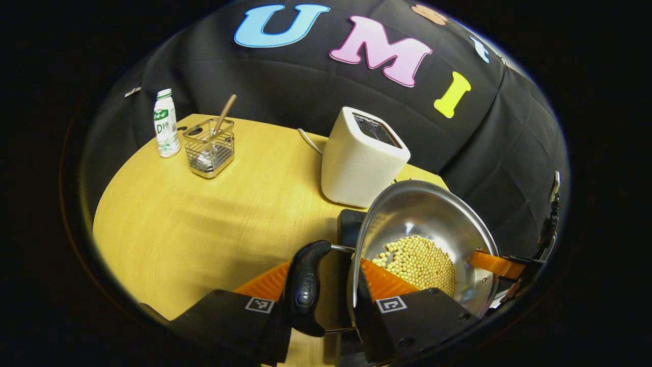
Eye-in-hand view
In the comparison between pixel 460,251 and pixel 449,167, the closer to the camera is pixel 460,251.
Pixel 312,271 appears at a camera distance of 9.4 centimeters.
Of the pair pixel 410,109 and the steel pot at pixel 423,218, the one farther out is pixel 410,109.
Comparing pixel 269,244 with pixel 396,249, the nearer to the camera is pixel 396,249.
